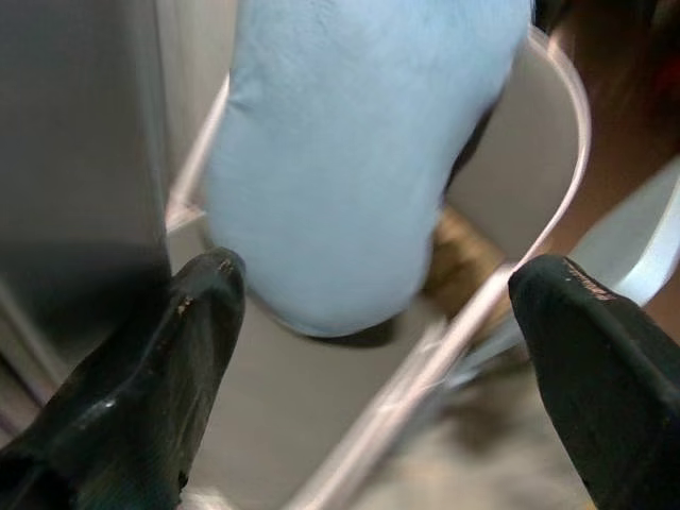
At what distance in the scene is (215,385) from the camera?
0.288 feet

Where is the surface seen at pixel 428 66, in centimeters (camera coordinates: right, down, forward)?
(7.5, -15.5, 36.4)

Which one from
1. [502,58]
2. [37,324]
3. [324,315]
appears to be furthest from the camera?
[324,315]

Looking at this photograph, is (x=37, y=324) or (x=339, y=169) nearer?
(x=37, y=324)

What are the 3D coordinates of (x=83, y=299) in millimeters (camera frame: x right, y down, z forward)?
(-41, 8, 68)

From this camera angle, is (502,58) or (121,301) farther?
(502,58)

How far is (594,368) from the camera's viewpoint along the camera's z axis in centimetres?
7.2

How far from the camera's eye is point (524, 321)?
97mm

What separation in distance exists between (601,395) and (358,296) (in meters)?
0.367

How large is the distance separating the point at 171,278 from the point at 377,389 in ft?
1.434

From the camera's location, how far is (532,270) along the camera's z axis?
0.309 feet

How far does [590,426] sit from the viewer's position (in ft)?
0.245

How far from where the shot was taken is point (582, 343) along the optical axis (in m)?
0.074

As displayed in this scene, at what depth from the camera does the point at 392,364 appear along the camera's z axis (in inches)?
19.98

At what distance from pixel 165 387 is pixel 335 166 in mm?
364

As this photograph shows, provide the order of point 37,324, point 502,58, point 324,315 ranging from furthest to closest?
1. point 324,315
2. point 502,58
3. point 37,324

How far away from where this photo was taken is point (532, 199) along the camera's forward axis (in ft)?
1.333

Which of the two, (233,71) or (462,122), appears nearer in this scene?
(462,122)

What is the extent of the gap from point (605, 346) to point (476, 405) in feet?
3.091

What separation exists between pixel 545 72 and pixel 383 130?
0.152 metres

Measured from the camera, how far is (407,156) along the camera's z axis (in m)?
0.386

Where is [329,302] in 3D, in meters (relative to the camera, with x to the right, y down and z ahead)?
(-0.011, 0.055, 0.449)

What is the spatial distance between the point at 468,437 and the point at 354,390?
51.5 cm
